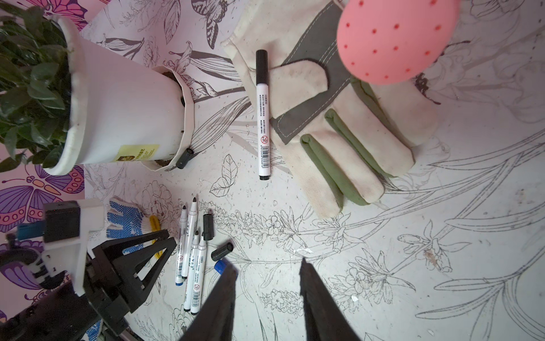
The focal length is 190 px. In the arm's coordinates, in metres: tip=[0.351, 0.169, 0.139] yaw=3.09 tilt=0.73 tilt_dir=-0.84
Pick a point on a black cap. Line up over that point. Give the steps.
Black cap: pixel (262, 63)
Spot straight below the gripper: (329, 219)
Offset right in the picture ≈ -0.063 m
Offset up in the picture ≈ 0.160 m
Picture right, in the arm's axes = (cos(yaw), sin(yaw)) = (cos(3.09), sin(3.09)) = (-0.999, 0.052)
Picture up, in the arm's axes = (-sin(yaw), cos(yaw)) = (-0.052, -0.999)
Move = offset right · picture right + offset up · picture up = -0.063 · (-0.999, 0.052) + 0.160 · (-0.052, -0.999) = (0.055, -0.163) m
New position = tip + move = (0.351, 0.169) + (0.055, -0.163) = (0.406, 0.006) m
Length of the move = √(0.055² + (-0.163)²) = 0.172 m
Lined up to begin with (within 0.02 m)? 0.172 ≥ 0.02, so no
